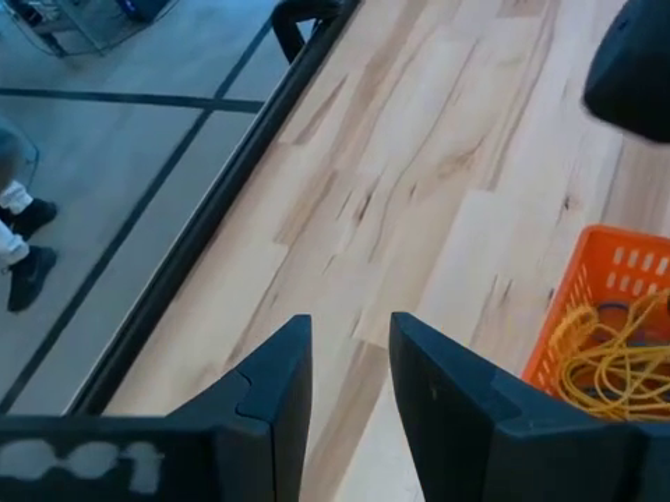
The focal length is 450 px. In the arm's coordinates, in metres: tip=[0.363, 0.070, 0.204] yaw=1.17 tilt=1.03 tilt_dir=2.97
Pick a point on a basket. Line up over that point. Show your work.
Basket: pixel (624, 265)
Going straight down, the gripper lands at: (455, 486)
Gap right in the picture ≈ 0.119 m
Gap up in the picture ≈ 0.103 m
Picture right, in the arm's axes = (cos(yaw), sin(yaw)) = (cos(1.17), sin(1.17)) = (0.390, 0.921)
Picture up, in the arm's axes = (-sin(yaw), cos(yaw)) = (-0.921, 0.390)
Move = gap right * picture right + gap up * picture up = 0.119 * (0.390, 0.921) + 0.103 * (-0.921, 0.390) = (-0.048, 0.150) m
Goal = tip + move = (0.363, 0.070) + (-0.048, 0.150) = (0.315, 0.220) m
Distance to move = sqrt((-0.048)^2 + 0.150^2) = 0.157 m
Lined up already (within 0.02 m)? 0.157 >= 0.02, so no
